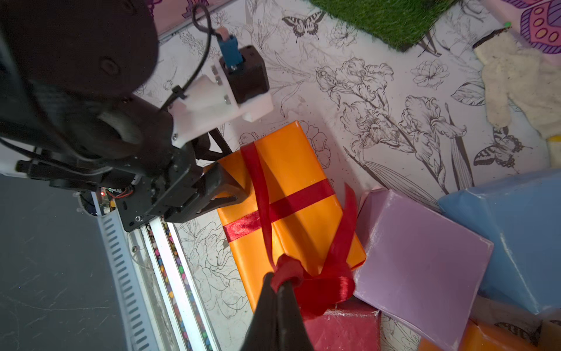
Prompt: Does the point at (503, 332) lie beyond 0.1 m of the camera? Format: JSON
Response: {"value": true}

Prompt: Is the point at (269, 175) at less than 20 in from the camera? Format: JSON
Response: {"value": true}

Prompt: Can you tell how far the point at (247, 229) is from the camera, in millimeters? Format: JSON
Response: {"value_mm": 233}

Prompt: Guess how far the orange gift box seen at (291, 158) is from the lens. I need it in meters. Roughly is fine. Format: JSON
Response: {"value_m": 0.25}

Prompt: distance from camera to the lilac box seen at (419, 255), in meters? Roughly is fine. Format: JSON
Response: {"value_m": 0.24}

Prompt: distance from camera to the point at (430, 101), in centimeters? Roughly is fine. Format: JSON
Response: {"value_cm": 36}

